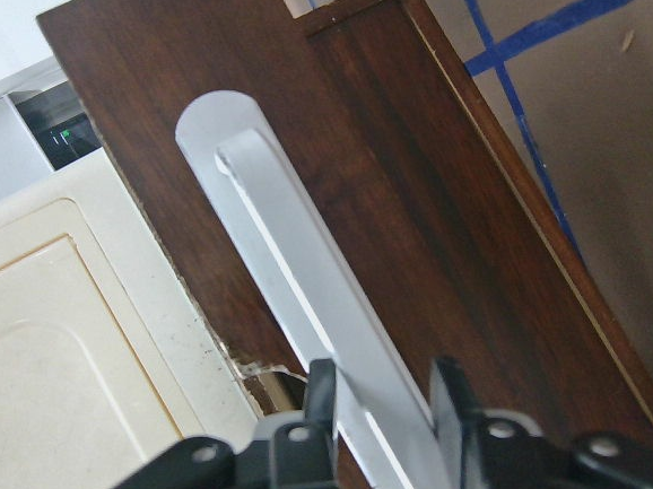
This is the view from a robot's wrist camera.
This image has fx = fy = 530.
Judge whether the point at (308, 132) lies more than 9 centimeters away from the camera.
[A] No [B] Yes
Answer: B
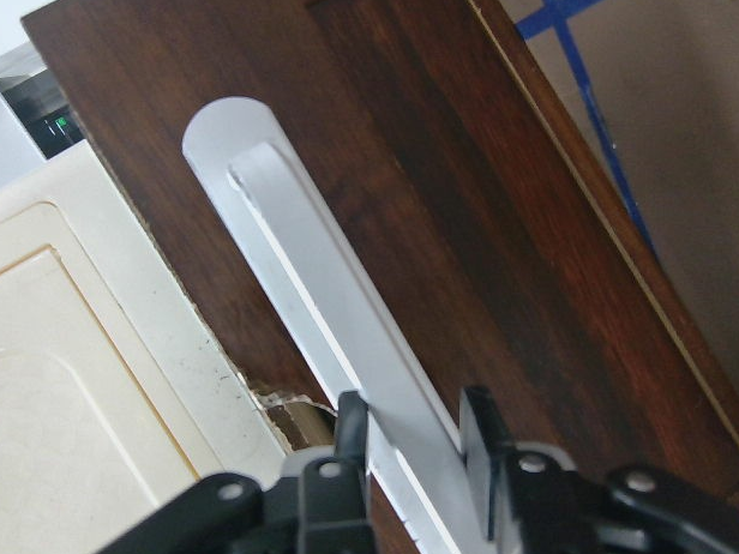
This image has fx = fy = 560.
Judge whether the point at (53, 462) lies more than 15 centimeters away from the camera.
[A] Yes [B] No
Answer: A
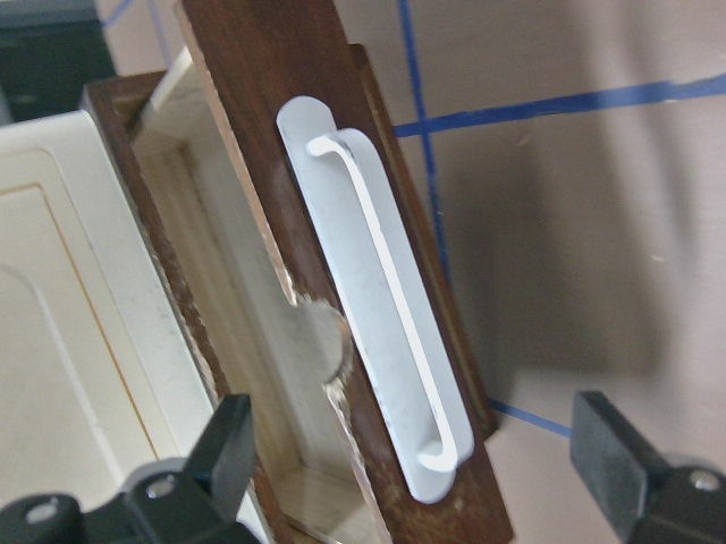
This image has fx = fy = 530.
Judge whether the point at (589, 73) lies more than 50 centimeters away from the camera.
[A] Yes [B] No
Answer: B
